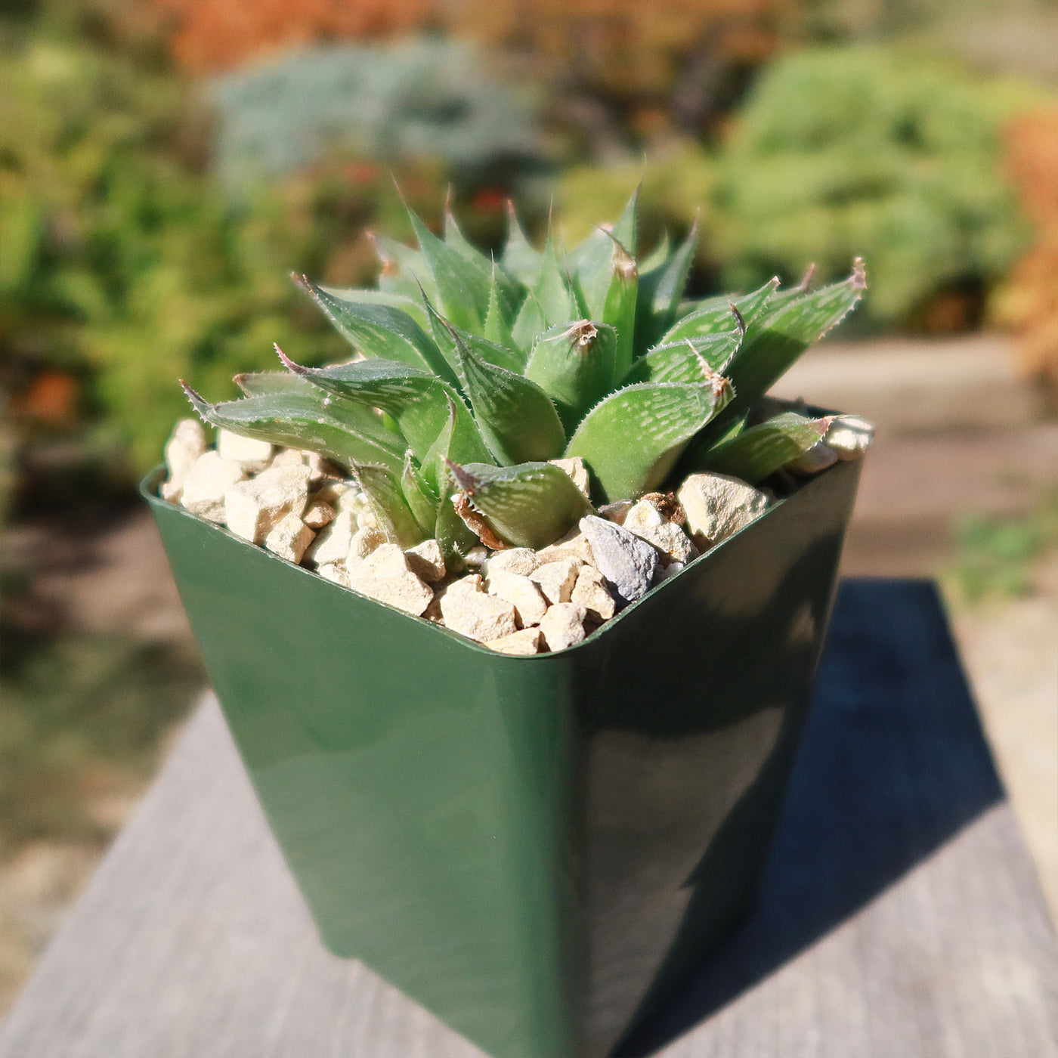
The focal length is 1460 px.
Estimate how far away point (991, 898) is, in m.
0.217
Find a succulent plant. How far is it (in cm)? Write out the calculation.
Pixel: (539, 381)
Opposite edges: (201, 412), (852, 307)
Size in the image = sqrt((852 - 201)^2 + (412 - 307)^2) = 659 px
True size: about 7.7 cm
Distance = focal length * true size / size in the image = 1460 * 7.7 / 659 = 17.1 cm
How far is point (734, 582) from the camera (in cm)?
16.7
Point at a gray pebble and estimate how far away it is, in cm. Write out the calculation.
Pixel: (620, 558)
Opposite edges: (590, 515), (645, 594)
Size in the image = sqrt((645 - 590)^2 + (594 - 515)^2) = 96 px
True size: about 1.0 cm
Distance = focal length * true size / size in the image = 1460 * 1.0 / 96 = 15.2 cm
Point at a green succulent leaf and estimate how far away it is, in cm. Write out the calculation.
Pixel: (306, 425)
Opposite edges: (187, 398), (403, 447)
Size in the image = sqrt((403 - 187)^2 + (447 - 398)^2) = 221 px
True size: about 2.6 cm
Distance = focal length * true size / size in the image = 1460 * 2.6 / 221 = 17.2 cm
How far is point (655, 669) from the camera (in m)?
0.161
